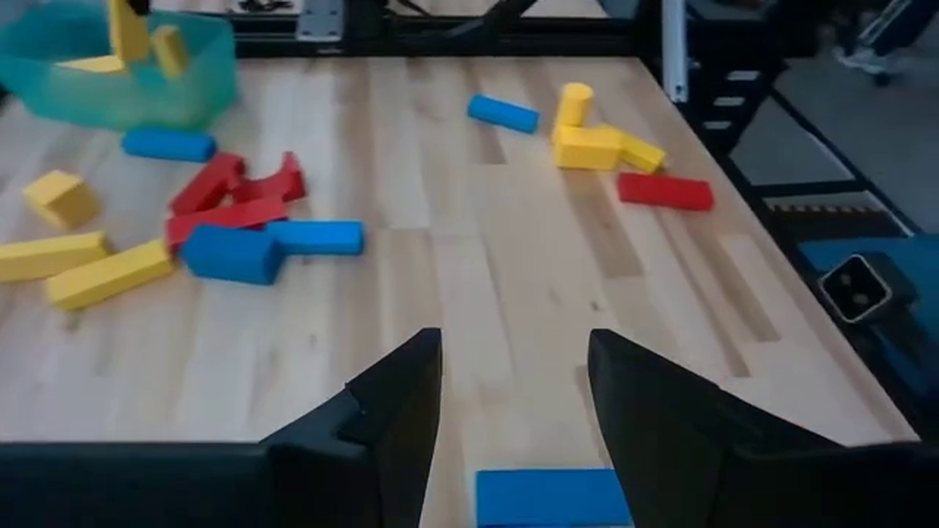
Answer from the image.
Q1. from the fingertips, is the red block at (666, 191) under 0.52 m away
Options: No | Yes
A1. Yes

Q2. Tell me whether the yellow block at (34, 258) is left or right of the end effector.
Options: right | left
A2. left

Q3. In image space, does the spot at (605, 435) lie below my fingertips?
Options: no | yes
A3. yes

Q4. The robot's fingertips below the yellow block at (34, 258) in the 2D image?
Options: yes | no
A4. yes

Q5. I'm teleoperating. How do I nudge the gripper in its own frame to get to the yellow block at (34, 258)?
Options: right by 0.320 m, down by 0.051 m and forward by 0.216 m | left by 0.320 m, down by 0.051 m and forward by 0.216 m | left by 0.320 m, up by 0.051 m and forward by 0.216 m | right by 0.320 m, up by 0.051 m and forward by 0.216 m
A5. left by 0.320 m, down by 0.051 m and forward by 0.216 m

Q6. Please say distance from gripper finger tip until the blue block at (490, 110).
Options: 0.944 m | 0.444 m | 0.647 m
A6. 0.444 m

